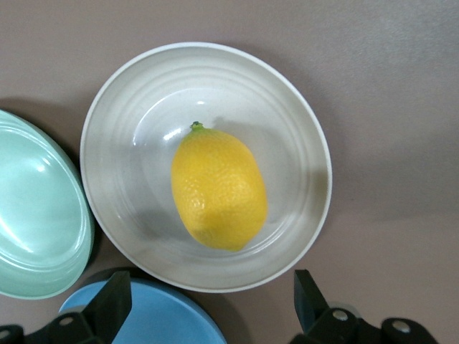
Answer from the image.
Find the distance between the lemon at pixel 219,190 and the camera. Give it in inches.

Around 7 in

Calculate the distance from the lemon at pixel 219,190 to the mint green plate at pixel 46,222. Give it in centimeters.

Around 22 cm

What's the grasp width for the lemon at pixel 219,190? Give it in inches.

Around 3 in

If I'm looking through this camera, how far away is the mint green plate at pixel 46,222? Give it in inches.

Around 11 in

